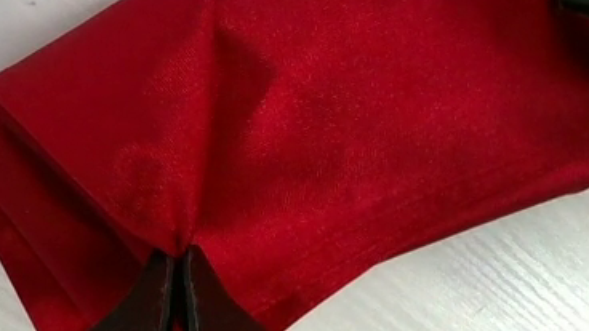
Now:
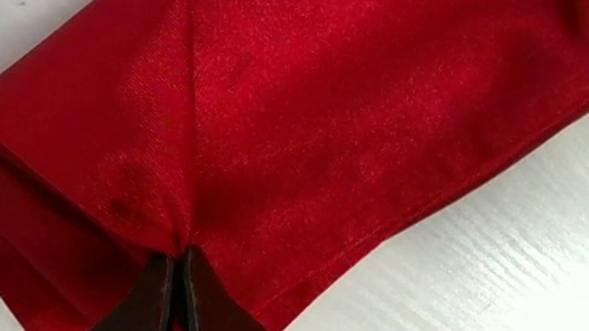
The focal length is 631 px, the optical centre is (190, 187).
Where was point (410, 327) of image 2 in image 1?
[404, 328]
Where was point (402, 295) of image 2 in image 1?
[397, 296]
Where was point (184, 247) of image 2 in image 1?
moved
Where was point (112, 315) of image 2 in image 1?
on the gripper
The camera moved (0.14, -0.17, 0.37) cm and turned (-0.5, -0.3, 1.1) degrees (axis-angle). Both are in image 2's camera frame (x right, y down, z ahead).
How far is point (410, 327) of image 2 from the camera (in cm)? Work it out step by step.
In image 1: (404, 328)
Lens distortion: small
Corrected for the turn = (404, 328) rotated by (0.5, 0.3, -1.1) degrees = (410, 318)
Shift in y = 318 - 327 = -9 px, too small to triangulate
Depth by eye ≈ 20.0 cm
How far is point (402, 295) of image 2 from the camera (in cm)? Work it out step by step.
In image 1: (397, 296)
Lens distortion: small
Corrected for the turn = (397, 296) rotated by (0.5, 0.3, -1.1) degrees = (402, 286)
Shift in y = 286 - 295 = -9 px, too small to triangulate
Depth by eye ≈ 19.6 cm
